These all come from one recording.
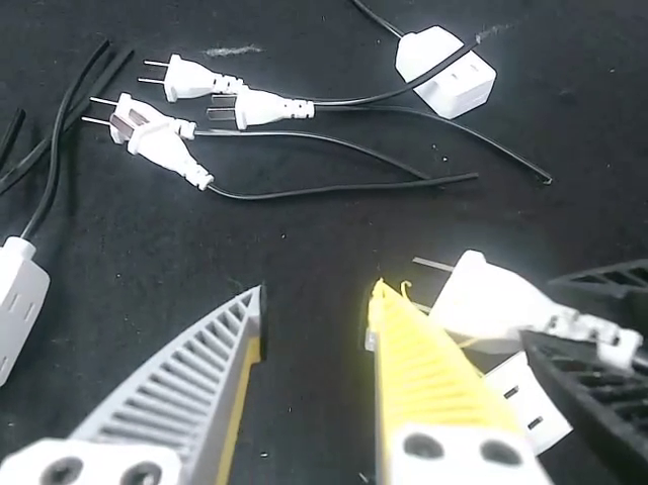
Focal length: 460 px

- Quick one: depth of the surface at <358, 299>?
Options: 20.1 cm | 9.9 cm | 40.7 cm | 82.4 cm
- 20.1 cm
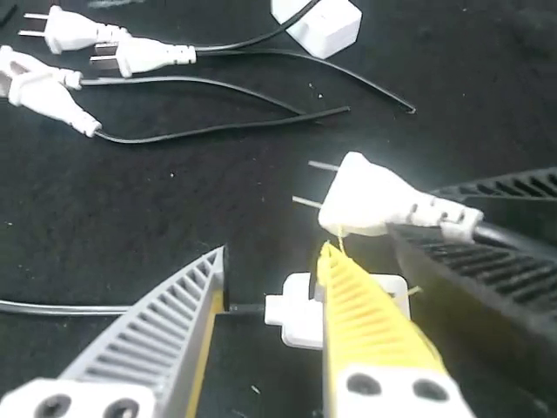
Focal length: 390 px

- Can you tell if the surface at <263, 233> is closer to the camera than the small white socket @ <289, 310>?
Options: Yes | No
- No
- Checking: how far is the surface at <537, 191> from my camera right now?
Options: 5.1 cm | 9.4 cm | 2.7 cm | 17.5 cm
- 9.4 cm
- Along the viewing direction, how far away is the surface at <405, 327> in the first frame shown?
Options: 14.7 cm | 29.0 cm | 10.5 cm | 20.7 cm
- 10.5 cm
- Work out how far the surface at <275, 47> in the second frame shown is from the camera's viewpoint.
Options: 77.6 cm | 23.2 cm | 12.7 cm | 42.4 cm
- 23.2 cm
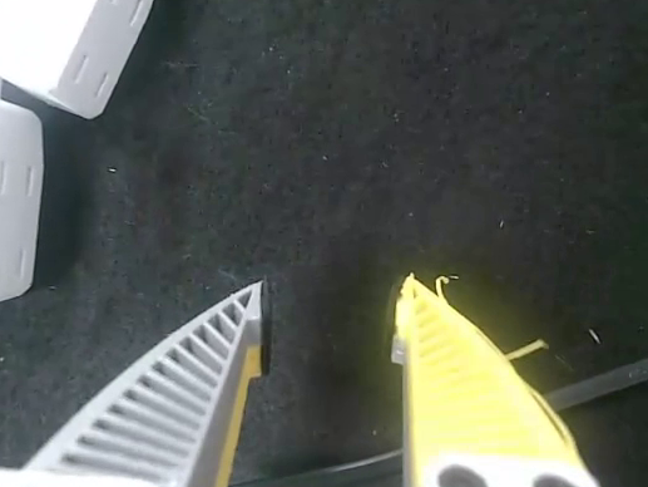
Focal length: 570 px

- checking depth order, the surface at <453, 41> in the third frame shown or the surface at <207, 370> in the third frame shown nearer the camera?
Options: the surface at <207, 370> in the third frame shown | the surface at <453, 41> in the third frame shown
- the surface at <207, 370> in the third frame shown
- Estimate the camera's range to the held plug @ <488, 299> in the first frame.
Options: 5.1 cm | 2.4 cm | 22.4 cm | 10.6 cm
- 10.6 cm
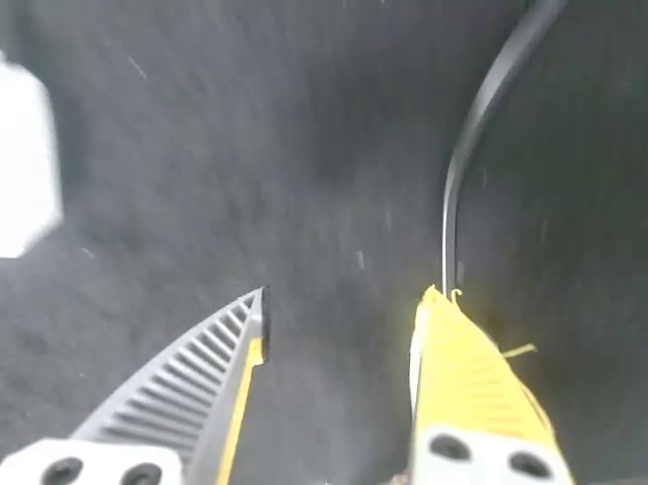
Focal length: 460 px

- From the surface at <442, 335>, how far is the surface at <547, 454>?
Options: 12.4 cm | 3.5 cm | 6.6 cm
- 3.5 cm
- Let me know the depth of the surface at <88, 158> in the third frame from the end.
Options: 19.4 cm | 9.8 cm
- 19.4 cm
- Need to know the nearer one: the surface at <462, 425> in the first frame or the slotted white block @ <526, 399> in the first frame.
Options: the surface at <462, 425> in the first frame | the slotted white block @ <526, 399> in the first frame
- the surface at <462, 425> in the first frame
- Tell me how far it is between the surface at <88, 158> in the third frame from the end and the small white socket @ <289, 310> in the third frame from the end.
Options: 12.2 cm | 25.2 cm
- 12.2 cm
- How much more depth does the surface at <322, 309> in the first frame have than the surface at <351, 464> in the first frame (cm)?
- 2.8 cm
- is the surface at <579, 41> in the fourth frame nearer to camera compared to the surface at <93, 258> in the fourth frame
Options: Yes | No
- Yes
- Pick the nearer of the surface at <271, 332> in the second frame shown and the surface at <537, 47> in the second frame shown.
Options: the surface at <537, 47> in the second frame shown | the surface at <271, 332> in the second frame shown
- the surface at <271, 332> in the second frame shown
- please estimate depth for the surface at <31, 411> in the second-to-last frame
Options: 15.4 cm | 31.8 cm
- 15.4 cm
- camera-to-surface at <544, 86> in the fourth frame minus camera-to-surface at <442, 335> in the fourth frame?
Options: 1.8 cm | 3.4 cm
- 3.4 cm
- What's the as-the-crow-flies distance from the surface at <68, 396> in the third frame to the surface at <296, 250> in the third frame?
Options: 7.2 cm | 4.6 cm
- 7.2 cm
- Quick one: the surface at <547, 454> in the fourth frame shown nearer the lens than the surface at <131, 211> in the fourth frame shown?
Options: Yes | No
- Yes
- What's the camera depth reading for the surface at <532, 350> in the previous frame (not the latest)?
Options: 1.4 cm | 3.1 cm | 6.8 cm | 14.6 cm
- 14.6 cm
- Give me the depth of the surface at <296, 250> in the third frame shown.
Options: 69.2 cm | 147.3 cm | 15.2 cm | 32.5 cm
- 15.2 cm
